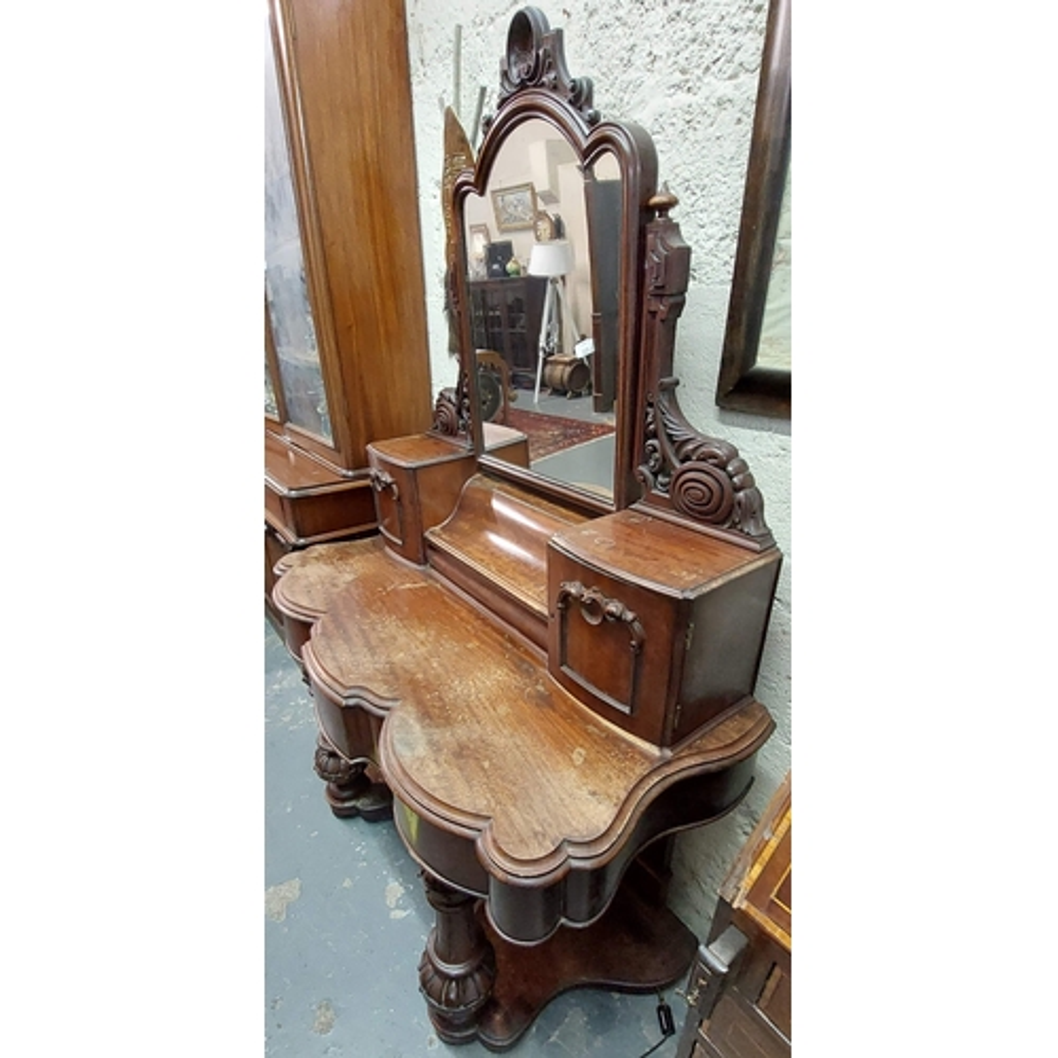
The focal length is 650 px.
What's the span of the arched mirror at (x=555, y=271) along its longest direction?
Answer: About 881 mm
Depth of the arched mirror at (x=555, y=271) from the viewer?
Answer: About 1184 mm
